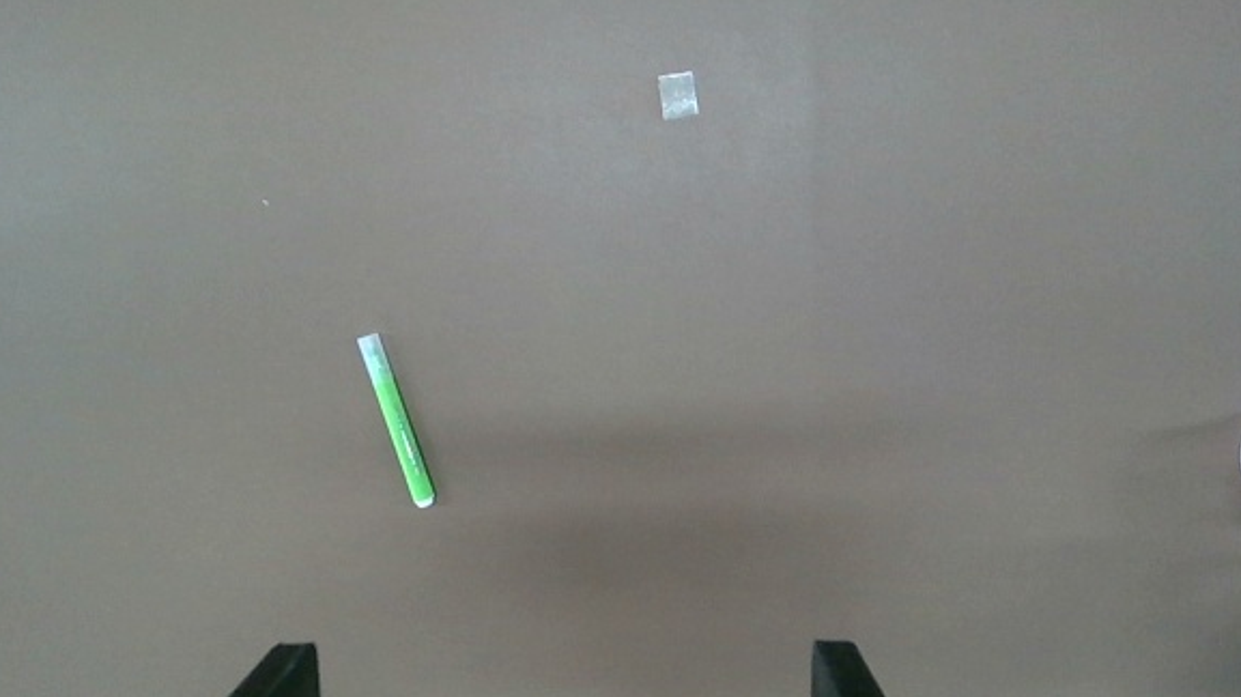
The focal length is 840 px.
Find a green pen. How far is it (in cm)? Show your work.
Location: (396, 422)
Endpoints: (368, 333), (428, 506)
Size in pixels = sqrt((428 - 368)^2 + (506 - 333)^2) = 183 px
Actual size: about 13.2 cm
Distance from the camera = focal length * actual size / size in pixels = 840 * 13.2 / 183 = 60.6 cm
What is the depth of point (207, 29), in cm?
56.8
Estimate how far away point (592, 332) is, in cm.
58.9
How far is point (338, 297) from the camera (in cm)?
59.4
